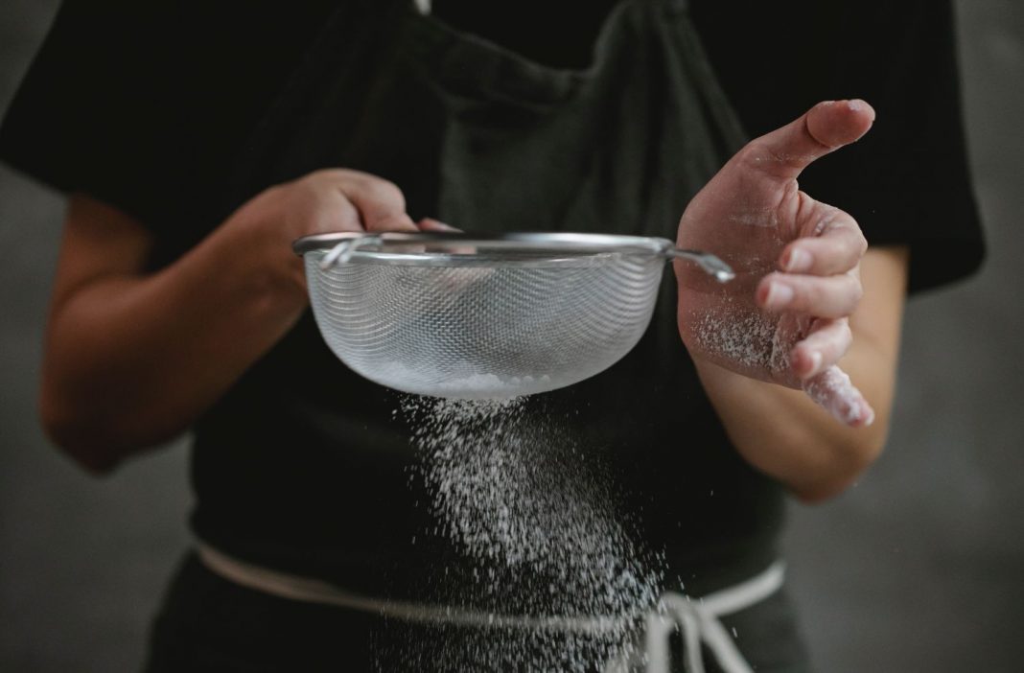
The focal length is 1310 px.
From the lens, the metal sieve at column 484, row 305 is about 0.669 meters away.
